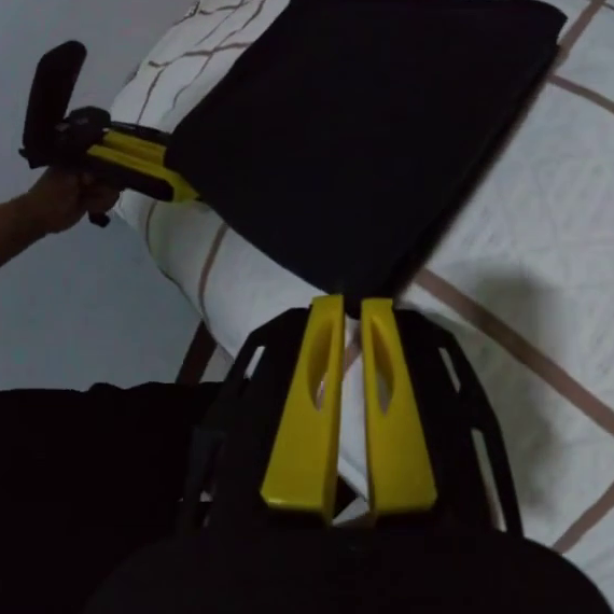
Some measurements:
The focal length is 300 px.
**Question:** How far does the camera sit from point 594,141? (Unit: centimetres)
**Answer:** 14.2 cm

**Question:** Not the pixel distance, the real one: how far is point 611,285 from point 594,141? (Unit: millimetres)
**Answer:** 119 mm

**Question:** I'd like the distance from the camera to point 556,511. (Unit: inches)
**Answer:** 4.7 in

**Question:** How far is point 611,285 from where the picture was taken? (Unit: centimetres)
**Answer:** 13.0 cm

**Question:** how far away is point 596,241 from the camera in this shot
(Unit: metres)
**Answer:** 0.139 m

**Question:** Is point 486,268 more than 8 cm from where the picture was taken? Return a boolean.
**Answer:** True

